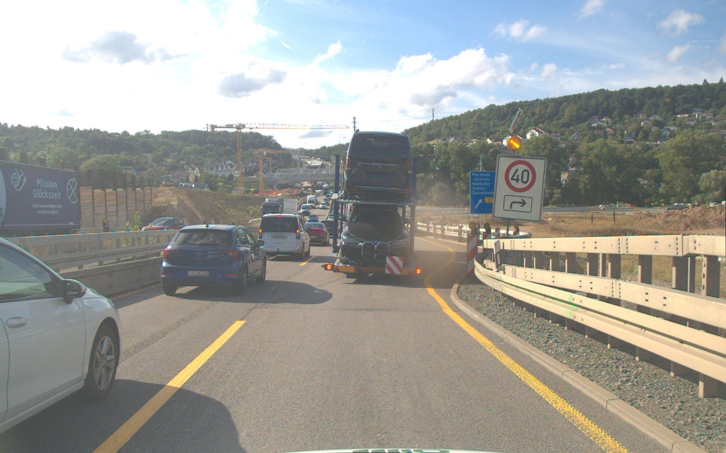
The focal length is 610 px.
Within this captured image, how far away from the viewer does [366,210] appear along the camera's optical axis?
56.6ft

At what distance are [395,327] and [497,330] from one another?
5.00 feet

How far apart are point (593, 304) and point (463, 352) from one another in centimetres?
164

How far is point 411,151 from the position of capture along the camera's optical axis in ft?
52.6

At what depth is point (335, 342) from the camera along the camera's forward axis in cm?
809

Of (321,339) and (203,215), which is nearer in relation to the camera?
(321,339)

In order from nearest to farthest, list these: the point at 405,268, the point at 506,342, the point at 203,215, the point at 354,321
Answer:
the point at 506,342 < the point at 354,321 < the point at 405,268 < the point at 203,215

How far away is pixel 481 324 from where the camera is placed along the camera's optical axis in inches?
377

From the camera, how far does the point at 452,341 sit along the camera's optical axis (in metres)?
8.29

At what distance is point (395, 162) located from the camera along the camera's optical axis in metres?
15.9

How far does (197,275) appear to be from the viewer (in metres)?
12.2

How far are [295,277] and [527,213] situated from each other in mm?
6635

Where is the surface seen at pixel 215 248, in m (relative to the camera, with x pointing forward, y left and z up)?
(12.34, 3.11, -0.49)

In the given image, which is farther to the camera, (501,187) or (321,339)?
(501,187)

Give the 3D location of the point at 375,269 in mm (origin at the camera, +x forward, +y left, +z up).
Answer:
(15552, -172, -1141)

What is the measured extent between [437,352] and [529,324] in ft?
7.88

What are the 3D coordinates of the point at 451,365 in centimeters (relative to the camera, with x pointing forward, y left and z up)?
(673, -91, -150)

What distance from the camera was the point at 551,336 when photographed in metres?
8.08

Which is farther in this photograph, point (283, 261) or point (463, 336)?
point (283, 261)

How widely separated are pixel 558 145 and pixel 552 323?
743 centimetres

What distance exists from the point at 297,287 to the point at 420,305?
3976mm

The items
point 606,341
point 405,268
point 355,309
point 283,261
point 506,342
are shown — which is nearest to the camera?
point 606,341

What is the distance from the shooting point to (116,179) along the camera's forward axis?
63.4 m
